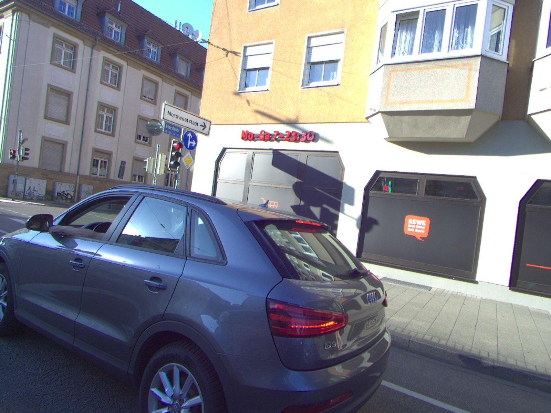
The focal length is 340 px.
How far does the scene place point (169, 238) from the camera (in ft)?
9.58

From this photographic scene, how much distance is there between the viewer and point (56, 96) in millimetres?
24150

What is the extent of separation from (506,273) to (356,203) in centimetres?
390

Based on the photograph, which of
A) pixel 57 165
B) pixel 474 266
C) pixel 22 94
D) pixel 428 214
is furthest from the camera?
pixel 57 165

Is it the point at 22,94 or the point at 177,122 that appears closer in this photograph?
the point at 177,122

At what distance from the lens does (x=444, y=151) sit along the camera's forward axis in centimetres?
842

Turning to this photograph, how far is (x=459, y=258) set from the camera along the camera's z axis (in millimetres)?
8111

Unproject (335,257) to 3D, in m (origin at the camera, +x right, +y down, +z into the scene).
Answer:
(0.46, 0.38, 2.57)

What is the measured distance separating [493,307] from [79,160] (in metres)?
26.9

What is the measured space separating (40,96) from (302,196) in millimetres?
21648

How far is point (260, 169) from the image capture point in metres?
11.4

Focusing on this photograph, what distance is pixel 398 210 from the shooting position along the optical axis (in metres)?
8.94

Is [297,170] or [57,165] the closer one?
[297,170]

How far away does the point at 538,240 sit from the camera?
288 inches

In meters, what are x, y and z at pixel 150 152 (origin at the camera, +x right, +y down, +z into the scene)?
(-10.86, -4.53, 30.22)

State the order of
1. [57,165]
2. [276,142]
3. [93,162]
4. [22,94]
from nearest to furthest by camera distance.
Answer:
[276,142] < [22,94] < [57,165] < [93,162]

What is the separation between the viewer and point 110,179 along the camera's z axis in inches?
1085

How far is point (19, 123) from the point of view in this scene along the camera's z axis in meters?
22.4

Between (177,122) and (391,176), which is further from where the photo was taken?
(177,122)

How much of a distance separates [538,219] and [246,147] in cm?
842

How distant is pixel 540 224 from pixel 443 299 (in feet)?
9.13

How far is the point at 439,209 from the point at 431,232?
0.59 m

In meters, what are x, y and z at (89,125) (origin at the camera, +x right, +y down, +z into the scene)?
(-13.69, -5.76, 25.82)
